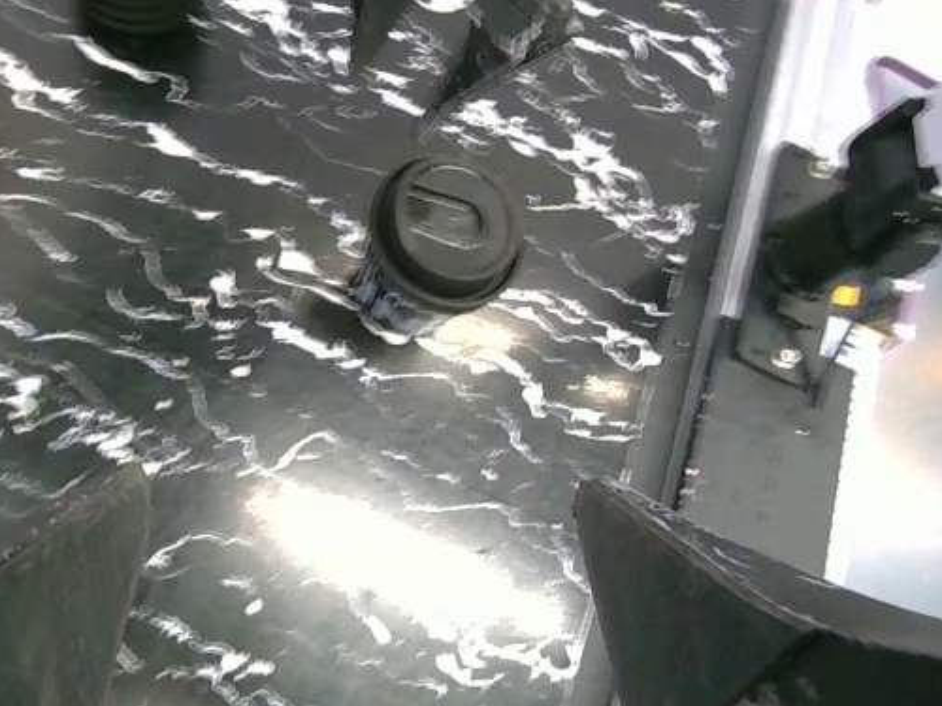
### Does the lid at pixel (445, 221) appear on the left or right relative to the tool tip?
right

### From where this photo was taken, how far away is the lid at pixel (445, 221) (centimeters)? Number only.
37.8

